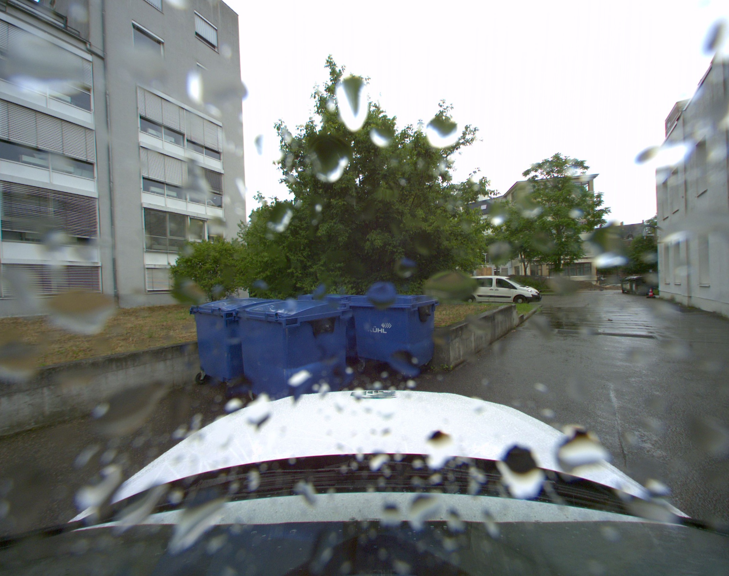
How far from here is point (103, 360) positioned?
3627mm

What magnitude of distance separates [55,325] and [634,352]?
14141 mm

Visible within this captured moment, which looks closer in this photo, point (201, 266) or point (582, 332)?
point (582, 332)

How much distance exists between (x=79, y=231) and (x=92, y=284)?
235 cm

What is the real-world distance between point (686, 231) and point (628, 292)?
1398 centimetres

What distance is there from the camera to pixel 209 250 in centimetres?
1253

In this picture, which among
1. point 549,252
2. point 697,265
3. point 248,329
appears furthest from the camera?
point 549,252

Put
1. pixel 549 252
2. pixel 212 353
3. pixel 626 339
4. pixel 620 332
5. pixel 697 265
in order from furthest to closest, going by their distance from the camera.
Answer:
pixel 549 252
pixel 697 265
pixel 620 332
pixel 626 339
pixel 212 353

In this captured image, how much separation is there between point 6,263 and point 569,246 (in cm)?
3763

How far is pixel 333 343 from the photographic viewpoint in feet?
11.0

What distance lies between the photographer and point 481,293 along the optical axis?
698 inches

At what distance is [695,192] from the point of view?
1123 cm

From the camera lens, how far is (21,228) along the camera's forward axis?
1106 centimetres

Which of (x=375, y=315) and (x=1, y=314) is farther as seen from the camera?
(x=1, y=314)

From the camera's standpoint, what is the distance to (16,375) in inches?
121

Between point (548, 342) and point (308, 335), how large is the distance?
20.6 feet

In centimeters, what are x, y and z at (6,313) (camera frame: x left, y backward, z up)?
(1354, -1067, -97)

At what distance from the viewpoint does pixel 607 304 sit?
48.1 ft

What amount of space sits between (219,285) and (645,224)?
22.5 meters

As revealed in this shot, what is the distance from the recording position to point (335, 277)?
337 inches

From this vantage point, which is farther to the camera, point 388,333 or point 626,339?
point 626,339

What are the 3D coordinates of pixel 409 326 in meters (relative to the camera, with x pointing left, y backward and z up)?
(-0.68, -4.16, -0.58)

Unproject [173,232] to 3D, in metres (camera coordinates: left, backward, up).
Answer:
(10.60, -15.45, 3.07)
